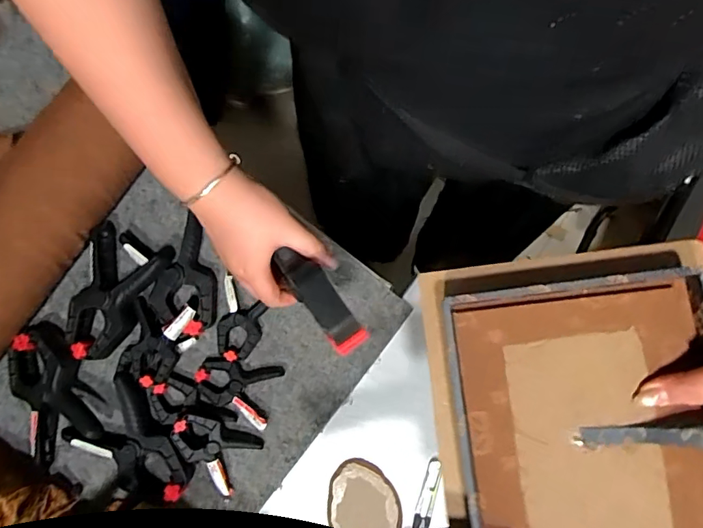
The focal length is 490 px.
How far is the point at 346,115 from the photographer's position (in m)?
0.423

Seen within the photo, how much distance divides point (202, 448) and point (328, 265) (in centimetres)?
31.2

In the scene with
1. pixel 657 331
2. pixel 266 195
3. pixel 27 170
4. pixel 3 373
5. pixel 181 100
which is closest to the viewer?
pixel 657 331

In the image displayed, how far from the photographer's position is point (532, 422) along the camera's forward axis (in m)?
0.345

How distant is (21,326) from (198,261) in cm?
23.2

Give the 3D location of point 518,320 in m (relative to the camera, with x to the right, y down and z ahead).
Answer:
(0.121, 0.041, 0.358)

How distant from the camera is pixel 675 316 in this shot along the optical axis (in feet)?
1.113

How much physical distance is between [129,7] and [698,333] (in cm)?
46.0

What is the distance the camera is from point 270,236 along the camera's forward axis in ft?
1.438

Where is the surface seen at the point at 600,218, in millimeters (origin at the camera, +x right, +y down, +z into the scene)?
(725, -134, 1437)

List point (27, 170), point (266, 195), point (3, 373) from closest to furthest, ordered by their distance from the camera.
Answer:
point (266, 195), point (27, 170), point (3, 373)

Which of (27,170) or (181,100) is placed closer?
(181,100)

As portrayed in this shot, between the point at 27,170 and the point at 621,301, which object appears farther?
the point at 27,170

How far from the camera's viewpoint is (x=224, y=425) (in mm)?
627

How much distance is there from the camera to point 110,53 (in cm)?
35.8

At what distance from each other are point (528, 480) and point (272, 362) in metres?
0.394

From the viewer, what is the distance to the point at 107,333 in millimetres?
626

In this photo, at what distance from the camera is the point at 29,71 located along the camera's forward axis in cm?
73.8

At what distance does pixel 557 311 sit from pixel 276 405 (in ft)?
1.353

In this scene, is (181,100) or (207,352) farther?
(207,352)

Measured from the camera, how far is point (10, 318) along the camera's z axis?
0.611 m

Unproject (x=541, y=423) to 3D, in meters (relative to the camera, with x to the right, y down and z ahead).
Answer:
(0.133, 0.111, 0.344)
